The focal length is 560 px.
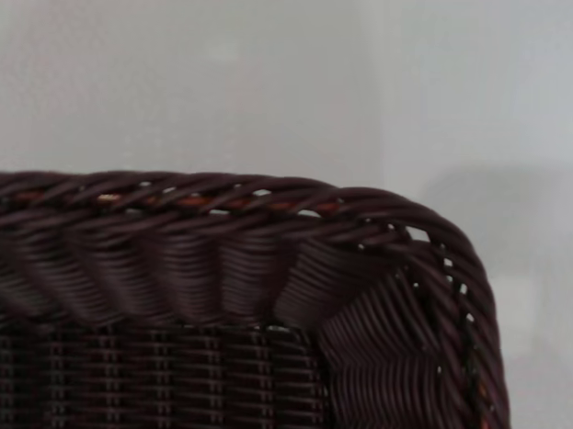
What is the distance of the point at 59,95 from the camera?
26.9 centimetres

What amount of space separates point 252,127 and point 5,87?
11.8 cm

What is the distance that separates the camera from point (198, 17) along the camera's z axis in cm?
28.2

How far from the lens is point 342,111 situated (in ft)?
0.927

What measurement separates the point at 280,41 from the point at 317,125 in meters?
0.047

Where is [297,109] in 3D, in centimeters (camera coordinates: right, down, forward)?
(0.6, -5.3, 28.0)

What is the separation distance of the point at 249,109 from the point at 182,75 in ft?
0.121

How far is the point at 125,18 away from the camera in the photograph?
278 millimetres

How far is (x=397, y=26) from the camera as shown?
0.954 feet

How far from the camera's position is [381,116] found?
0.932 ft

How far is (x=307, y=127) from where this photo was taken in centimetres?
27.9

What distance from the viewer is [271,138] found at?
276 mm

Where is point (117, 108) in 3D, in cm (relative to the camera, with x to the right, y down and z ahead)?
(-8.1, -5.1, 27.1)

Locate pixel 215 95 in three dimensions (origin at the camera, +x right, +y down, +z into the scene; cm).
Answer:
(-3.5, -5.9, 27.7)

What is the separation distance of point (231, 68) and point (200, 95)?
2.1cm

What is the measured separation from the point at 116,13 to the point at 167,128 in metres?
0.063

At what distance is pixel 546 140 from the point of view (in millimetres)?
286
